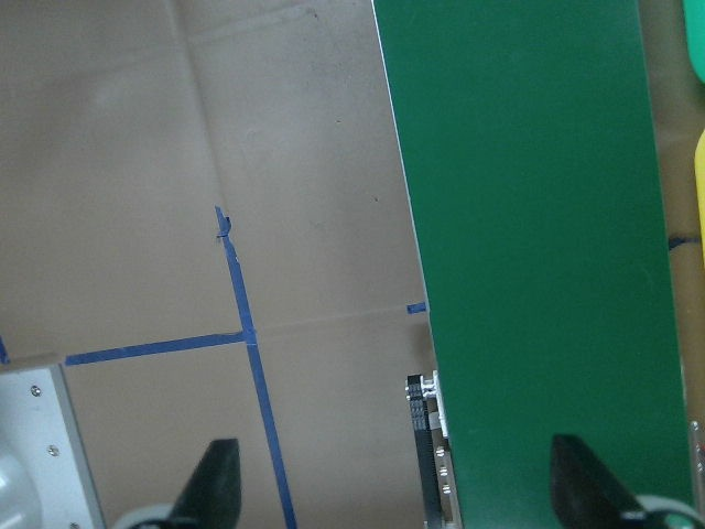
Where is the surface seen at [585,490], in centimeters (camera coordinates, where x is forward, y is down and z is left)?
(12.3, 5.6, -5.5)

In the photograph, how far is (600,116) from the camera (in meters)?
0.301

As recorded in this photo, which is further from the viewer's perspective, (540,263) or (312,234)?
(312,234)

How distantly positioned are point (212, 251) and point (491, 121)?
0.831 feet

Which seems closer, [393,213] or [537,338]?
[537,338]

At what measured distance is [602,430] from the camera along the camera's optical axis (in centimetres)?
33.0

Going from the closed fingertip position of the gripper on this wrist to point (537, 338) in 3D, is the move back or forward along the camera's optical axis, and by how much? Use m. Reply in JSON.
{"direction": "forward", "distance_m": 0.167}

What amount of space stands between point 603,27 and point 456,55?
0.276 feet

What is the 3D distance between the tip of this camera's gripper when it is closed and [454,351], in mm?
184

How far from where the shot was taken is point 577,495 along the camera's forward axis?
0.128 metres

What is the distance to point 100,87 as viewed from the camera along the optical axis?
1.407ft

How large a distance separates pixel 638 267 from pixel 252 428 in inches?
13.21

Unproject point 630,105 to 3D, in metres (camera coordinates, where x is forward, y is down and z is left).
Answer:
(0.298, -0.091, -0.159)

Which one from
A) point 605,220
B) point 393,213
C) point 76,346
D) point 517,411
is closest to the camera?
point 605,220

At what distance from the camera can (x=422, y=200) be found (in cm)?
32.4

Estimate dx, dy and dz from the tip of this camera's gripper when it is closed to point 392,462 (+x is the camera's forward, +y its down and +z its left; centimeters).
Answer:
(27.8, 11.3, -1.8)

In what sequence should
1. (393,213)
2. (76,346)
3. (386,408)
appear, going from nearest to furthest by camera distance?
(393,213)
(386,408)
(76,346)

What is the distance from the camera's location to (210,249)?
0.435 m

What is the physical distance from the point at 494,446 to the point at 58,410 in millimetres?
397

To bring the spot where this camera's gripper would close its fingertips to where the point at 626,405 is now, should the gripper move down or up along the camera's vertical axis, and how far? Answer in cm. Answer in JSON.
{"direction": "down", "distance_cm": 3.2}

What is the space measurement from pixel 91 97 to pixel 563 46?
37.2cm

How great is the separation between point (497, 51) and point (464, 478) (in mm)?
279

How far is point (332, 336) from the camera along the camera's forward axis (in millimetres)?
429

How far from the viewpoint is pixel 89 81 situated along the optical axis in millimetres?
429

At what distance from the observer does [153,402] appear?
46.8 centimetres

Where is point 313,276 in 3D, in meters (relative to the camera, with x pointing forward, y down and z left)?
(0.423, 0.013, 0.038)

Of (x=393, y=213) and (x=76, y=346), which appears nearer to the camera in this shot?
(x=393, y=213)
